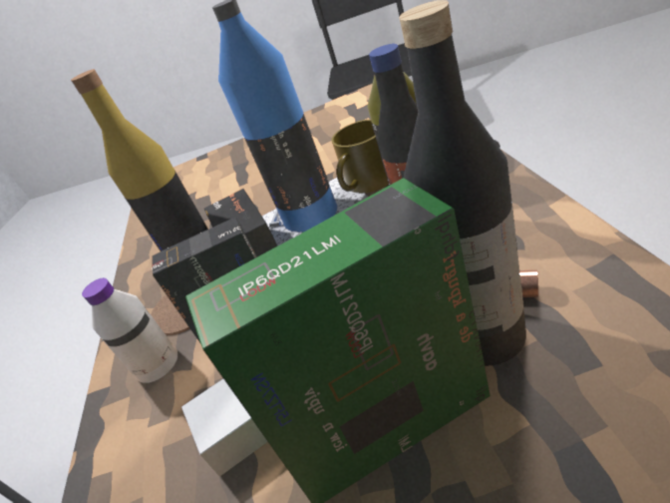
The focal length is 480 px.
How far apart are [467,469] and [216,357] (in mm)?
226

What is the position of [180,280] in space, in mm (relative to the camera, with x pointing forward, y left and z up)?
(443, 144, -27)

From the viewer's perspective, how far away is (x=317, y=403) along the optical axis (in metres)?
0.334

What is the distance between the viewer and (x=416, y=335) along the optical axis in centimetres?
34.5

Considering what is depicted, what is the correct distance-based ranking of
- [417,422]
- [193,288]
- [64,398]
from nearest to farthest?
[417,422] → [193,288] → [64,398]

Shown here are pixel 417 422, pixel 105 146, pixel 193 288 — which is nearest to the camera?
pixel 417 422

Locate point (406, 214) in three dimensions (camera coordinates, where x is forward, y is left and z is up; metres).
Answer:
(0.315, -0.045, 0.024)

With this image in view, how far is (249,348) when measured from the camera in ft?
0.943

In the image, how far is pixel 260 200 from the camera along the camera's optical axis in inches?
32.85

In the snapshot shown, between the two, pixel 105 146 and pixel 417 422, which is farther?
pixel 105 146

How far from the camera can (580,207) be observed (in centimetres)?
57.5

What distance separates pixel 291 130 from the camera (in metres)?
0.625

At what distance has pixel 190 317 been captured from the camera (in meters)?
0.467

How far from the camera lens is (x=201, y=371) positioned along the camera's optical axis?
0.552 m

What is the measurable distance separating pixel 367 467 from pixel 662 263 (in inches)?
13.42

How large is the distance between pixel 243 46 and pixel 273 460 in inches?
17.91

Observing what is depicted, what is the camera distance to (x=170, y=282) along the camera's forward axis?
1.447ft

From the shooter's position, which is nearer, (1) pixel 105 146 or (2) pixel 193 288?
(2) pixel 193 288

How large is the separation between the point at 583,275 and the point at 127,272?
656mm

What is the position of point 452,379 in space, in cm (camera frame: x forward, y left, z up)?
(38.7, -9.2, -10.1)

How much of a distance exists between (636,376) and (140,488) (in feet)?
1.475

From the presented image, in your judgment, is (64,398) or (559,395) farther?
(64,398)

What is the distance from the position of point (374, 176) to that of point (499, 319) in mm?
365
